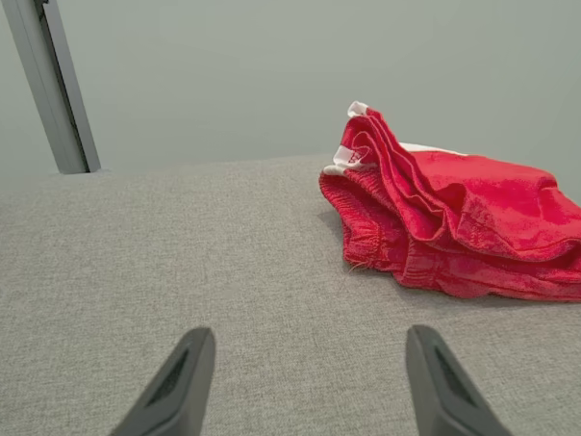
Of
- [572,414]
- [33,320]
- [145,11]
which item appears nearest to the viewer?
[572,414]

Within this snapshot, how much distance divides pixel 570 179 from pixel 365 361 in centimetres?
89.2

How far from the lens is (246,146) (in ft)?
2.64

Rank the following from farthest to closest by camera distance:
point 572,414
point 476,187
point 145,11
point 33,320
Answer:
point 145,11
point 476,187
point 33,320
point 572,414

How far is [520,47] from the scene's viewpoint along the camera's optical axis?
0.81 meters

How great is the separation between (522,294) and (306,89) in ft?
1.94

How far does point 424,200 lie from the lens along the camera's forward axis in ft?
0.80

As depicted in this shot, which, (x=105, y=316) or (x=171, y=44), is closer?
(x=105, y=316)

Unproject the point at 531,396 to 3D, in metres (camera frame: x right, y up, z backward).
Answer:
(0.108, -0.079, -0.199)

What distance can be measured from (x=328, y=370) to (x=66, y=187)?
0.30 meters

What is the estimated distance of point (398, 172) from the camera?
27.4 centimetres

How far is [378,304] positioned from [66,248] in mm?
198

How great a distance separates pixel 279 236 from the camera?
0.32 m

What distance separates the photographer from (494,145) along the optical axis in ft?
2.87

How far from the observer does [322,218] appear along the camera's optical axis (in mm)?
339

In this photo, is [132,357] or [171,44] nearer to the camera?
[132,357]

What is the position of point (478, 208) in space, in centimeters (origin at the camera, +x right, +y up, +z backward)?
(8.9, 0.4, -22.8)

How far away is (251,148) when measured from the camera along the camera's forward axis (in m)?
0.81

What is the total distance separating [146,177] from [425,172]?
0.865 feet

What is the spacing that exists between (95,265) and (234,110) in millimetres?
528

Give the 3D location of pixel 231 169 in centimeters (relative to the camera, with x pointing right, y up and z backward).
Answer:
(-5.3, 4.2, -44.4)

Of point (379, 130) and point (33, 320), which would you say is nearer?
point (33, 320)

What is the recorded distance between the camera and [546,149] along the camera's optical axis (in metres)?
0.90
